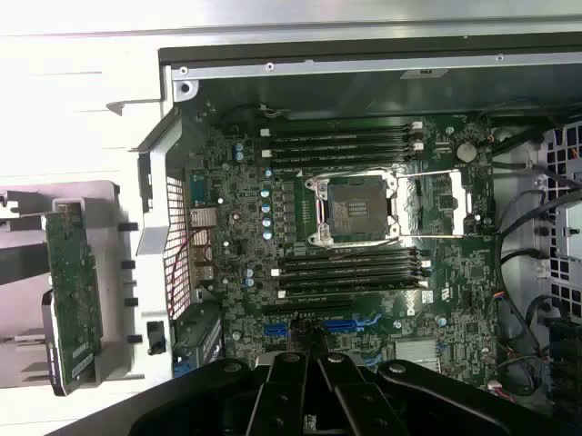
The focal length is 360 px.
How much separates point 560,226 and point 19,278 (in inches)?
18.33

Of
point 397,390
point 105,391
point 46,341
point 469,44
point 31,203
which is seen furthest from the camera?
point 105,391

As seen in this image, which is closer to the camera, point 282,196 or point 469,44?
point 469,44

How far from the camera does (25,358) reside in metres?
0.365

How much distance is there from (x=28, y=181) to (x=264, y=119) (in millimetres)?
256

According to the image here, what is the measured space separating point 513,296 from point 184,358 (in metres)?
0.342

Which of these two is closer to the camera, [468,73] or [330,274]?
[468,73]

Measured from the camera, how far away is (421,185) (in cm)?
36.2

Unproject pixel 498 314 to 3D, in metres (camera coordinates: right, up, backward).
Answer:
(0.220, -0.098, -0.375)

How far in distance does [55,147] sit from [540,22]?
1.725ft

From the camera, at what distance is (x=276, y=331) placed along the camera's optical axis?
0.360m

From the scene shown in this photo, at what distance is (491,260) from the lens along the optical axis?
36.9cm

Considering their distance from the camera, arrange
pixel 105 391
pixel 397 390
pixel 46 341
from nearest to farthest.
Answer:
pixel 397 390 < pixel 46 341 < pixel 105 391

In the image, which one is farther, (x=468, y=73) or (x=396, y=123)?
(x=396, y=123)

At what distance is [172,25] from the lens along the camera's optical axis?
1.205 ft

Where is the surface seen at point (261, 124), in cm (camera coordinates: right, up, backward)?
(-2.8, 9.5, -35.0)

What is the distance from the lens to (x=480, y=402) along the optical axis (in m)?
0.085

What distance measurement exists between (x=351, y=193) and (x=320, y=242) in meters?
0.058

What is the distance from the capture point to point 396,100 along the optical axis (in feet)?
1.014

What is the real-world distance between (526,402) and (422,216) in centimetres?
22.4

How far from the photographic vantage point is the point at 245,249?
360mm

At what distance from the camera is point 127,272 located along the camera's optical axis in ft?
1.235

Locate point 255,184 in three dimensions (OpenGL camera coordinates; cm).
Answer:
(-3.5, 3.7, -35.8)
